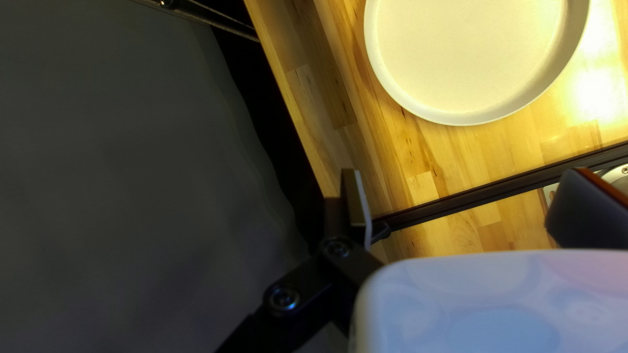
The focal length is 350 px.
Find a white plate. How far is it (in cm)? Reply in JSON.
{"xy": [469, 55], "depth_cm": 43.0}
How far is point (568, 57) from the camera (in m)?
0.403
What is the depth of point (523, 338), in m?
0.062
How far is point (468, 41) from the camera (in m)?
0.426
